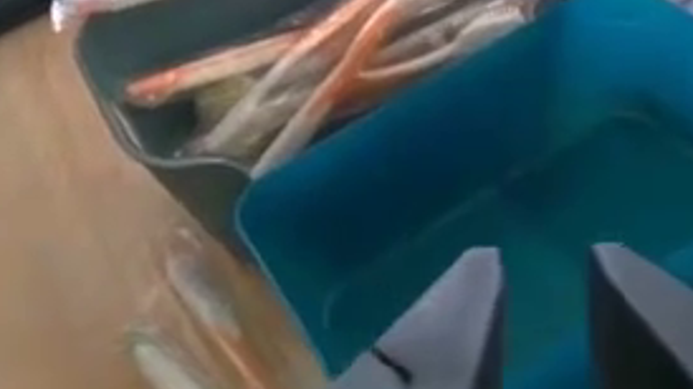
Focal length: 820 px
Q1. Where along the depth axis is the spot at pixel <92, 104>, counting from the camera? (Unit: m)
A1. 0.487 m, roughly.

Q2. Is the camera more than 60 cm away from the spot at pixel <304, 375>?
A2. no

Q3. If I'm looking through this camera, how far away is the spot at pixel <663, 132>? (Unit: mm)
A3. It's about 338 mm away.

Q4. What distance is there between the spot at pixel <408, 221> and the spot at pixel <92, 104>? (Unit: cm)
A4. Approximately 23.0 cm.

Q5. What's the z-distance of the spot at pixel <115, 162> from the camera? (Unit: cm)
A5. Close to 44.4 cm.

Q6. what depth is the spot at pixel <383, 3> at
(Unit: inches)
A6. Approximately 14.1 in.

